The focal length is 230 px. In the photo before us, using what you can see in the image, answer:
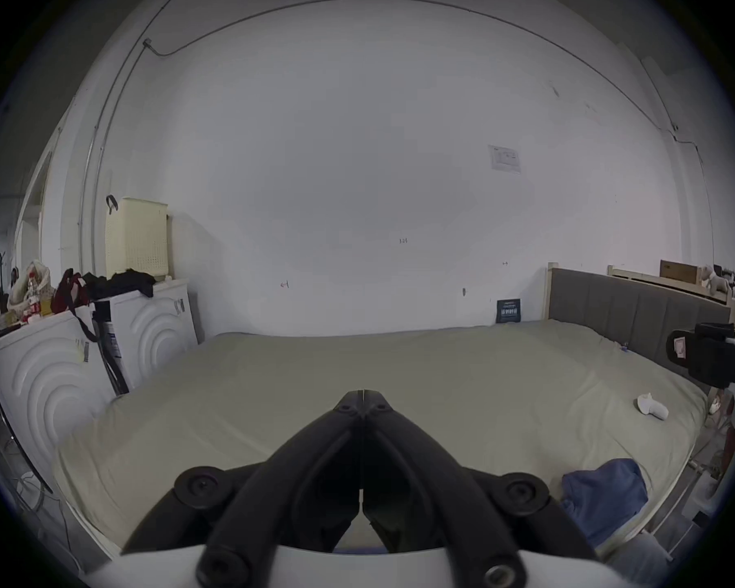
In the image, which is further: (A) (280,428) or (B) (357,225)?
(B) (357,225)

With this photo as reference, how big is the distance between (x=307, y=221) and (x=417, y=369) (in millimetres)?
879

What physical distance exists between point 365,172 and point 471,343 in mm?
975

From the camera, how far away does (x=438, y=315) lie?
121.4cm

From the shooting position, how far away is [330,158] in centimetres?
107.6

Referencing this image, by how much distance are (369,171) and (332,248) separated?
0.449 m

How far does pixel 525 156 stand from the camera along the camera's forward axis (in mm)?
1057

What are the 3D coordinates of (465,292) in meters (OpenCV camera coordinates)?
(0.538, -0.007, 1.197)

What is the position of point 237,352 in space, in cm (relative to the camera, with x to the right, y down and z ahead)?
(-57.4, 25.9, 90.2)

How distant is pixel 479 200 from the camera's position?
1.116m

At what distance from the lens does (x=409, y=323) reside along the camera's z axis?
121.9 centimetres

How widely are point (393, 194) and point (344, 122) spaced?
1.645 ft

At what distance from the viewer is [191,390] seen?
1.900 ft

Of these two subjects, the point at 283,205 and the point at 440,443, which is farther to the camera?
the point at 283,205

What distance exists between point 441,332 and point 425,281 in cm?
27.6

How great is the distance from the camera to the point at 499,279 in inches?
46.71

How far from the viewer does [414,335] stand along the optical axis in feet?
3.527

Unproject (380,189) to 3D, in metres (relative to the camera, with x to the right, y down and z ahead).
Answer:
(0.068, -0.539, 1.108)

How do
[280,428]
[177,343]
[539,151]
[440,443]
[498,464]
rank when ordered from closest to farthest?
[498,464]
[440,443]
[280,428]
[177,343]
[539,151]

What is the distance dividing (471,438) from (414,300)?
32.97 inches

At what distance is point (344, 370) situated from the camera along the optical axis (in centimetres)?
76.6

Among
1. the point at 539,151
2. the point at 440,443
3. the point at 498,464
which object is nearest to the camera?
the point at 498,464

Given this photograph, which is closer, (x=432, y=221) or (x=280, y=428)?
(x=280, y=428)
